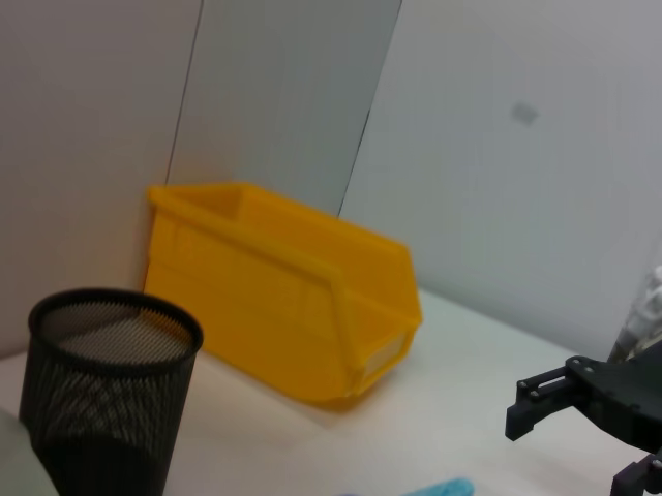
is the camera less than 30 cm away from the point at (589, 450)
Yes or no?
No.
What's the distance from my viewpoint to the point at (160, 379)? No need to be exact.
I'd say 30 cm.
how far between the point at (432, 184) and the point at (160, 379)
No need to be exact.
About 62 cm apart.
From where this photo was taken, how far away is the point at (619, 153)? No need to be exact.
It's 76 cm away.
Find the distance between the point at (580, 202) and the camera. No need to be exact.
Close to 78 cm.
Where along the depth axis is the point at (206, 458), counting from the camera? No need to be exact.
Looks like 40 cm.
